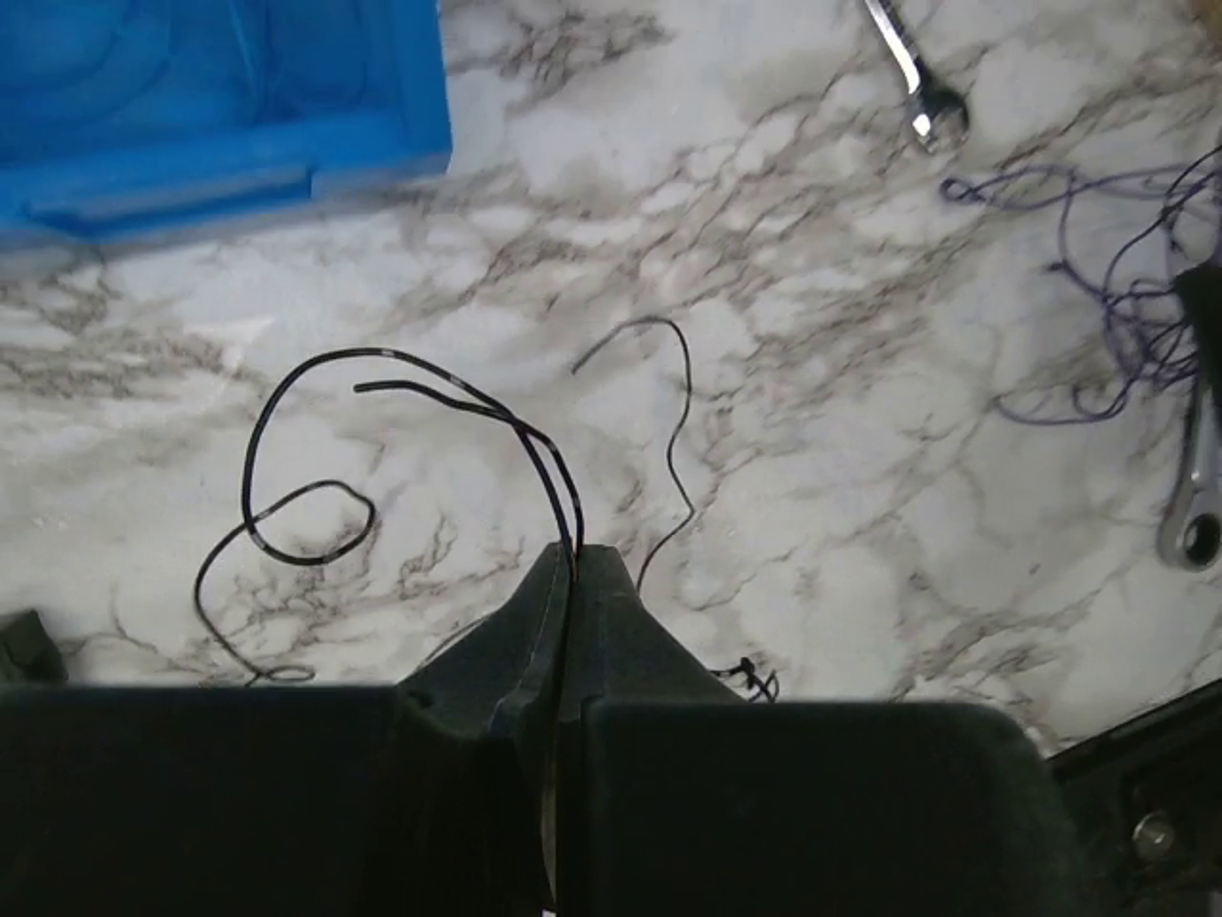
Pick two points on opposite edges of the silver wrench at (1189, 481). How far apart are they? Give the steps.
Physical size ≈ 8.3 cm
Edge pixels: (1189, 413), (1189, 570)
Size in pixels = 570 - 413 = 157 px
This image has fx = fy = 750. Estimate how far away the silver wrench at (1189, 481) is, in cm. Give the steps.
Depth = focal length · physical size / size in pixels = 750 · 8.3 / 157 = 39.6 cm
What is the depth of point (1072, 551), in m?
0.38
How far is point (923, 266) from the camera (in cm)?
33.3
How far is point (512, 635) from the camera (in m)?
0.09
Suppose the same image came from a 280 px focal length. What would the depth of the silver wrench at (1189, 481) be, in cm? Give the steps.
Depth = focal length · physical size / size in pixels = 280 · 8.3 / 157 = 14.8 cm
